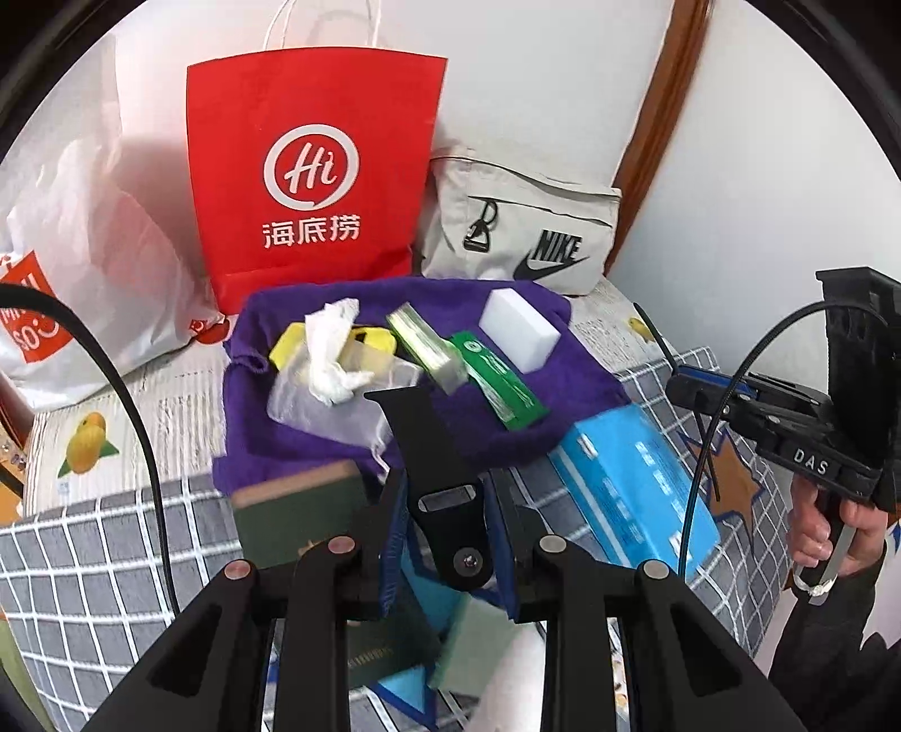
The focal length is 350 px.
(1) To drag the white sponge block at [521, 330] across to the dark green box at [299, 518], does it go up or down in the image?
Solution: Down
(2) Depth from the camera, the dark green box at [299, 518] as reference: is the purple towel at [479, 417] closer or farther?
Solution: Farther
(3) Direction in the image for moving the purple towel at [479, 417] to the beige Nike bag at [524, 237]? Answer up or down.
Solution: Up
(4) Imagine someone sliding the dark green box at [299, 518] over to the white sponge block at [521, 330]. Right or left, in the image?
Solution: Right
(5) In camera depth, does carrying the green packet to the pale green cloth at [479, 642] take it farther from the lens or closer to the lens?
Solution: Closer
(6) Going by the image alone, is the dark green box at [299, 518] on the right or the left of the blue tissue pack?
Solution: Left
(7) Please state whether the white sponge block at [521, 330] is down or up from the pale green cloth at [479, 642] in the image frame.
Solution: Up
